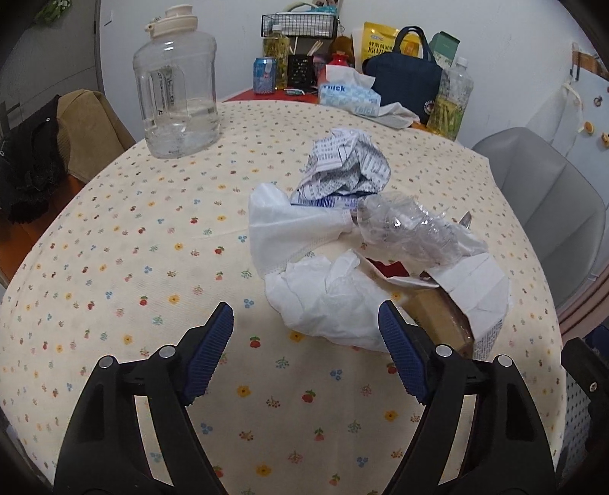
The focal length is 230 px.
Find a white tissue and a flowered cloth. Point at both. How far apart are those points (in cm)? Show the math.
White tissue: at (284, 232), depth ~ 14.9 cm
Flowered cloth: at (140, 258), depth ~ 16.3 cm
Offset in the image plane ~ 12.7 cm
Depth offset = 16.3 - 14.9 = 1.4 cm
Total distance = sqrt(offset in the image plane**2 + depth offset**2) = sqrt(12.7**2 + 1.4**2) = 12.8 cm
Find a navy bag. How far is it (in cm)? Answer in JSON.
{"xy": [407, 79], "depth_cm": 45.5}
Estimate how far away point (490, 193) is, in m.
0.308
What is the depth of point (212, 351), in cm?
8.4
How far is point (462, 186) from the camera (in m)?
0.301
